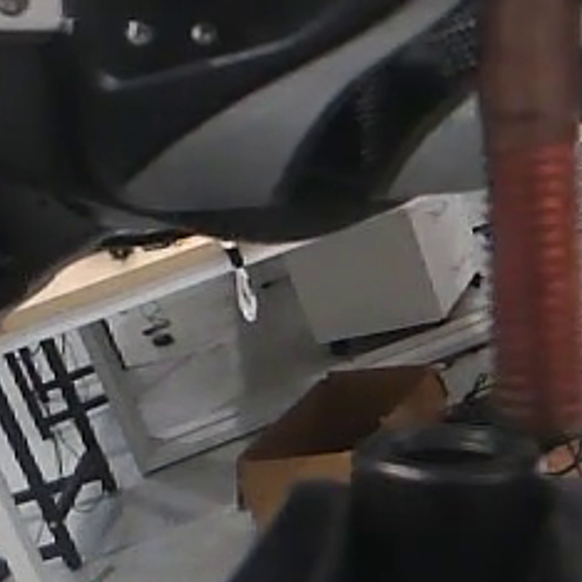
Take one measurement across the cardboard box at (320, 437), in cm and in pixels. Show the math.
True size: about 42.2 cm
Opposite edges: (239, 489), (430, 368)
Size in the image = sqrt((430 - 239)^2 + (489 - 368)^2) = 226 px
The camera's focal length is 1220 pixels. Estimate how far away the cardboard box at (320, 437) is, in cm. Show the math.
Distance from the camera = focal length * true size / size in the image = 1220 * 42.2 / 226 = 227.8 cm
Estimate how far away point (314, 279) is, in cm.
320.6
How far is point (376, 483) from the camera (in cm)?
10.6
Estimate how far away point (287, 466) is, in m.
2.211
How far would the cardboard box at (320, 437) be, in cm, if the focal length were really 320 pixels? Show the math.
Distance from the camera = focal length * true size / size in the image = 320 * 42.2 / 226 = 59.8 cm
